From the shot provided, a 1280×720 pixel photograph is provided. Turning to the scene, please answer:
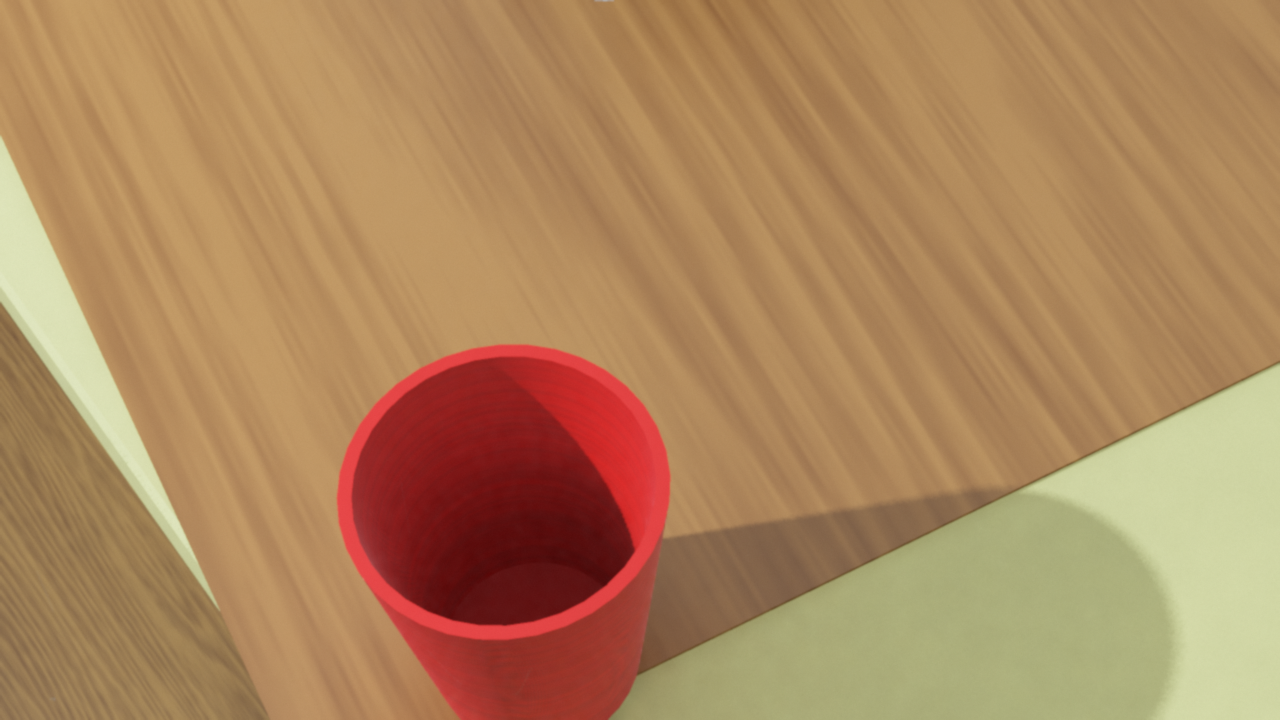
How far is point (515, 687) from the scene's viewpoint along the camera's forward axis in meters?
0.525

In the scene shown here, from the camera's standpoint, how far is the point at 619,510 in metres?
0.552

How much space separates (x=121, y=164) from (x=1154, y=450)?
0.910ft

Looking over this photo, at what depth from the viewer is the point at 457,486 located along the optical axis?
0.557 m

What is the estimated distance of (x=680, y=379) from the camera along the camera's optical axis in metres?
0.617

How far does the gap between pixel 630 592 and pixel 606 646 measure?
0.84 inches

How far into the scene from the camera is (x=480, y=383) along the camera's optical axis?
1.753 ft

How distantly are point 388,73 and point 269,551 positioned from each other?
144mm

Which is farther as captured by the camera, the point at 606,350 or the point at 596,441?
the point at 606,350

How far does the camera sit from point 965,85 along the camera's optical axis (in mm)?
659

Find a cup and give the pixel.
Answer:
(511,528)

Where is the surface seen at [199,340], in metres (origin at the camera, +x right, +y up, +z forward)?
(-0.111, 0.005, 0.630)

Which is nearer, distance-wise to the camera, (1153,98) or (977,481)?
(977,481)

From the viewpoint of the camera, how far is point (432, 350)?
625mm

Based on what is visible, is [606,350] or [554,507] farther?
[606,350]

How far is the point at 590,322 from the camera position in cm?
62.7

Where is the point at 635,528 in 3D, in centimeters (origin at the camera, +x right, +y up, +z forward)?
(-0.1, -3.7, 54.5)

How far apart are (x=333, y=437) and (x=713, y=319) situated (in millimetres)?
99
